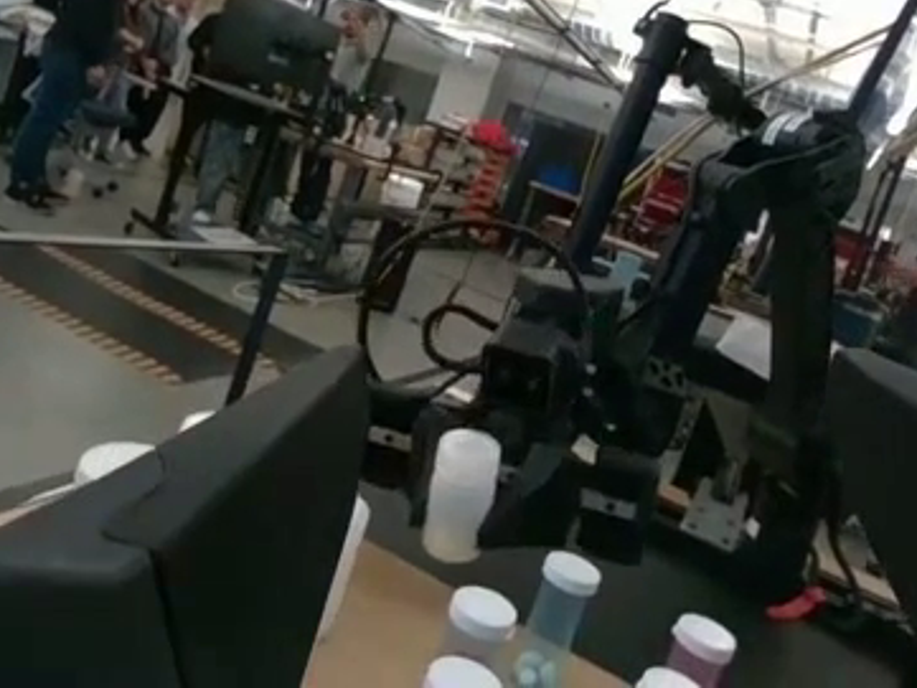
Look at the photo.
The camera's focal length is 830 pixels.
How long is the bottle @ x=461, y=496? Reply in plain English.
I make the bottle @ x=461, y=496 about 6.1cm.
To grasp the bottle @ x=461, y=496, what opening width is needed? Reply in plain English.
Probably around 2.9cm.
